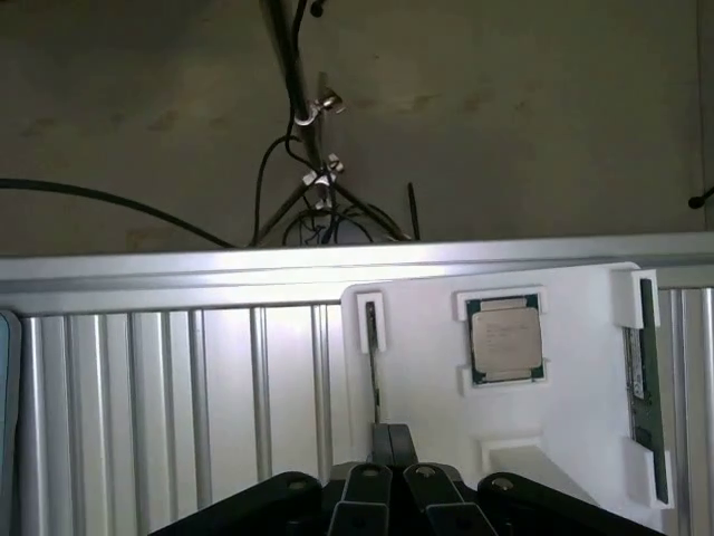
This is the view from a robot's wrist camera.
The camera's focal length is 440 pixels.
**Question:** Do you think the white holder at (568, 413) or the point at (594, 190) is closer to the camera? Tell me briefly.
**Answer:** Looks like the white holder at (568, 413).

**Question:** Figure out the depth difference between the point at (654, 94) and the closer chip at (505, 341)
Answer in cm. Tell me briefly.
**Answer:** 91.1 cm.

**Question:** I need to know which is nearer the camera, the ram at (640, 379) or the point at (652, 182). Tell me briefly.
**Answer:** The ram at (640, 379) is nearer.

